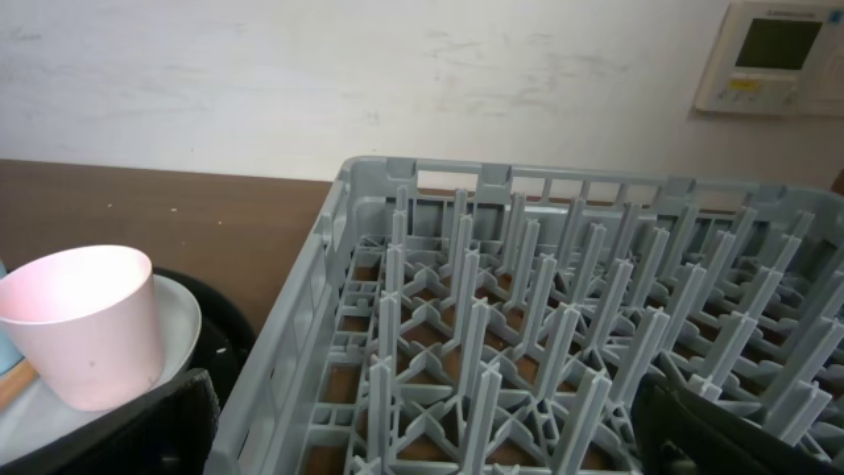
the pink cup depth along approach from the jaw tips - 5 inches.
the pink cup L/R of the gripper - Left.
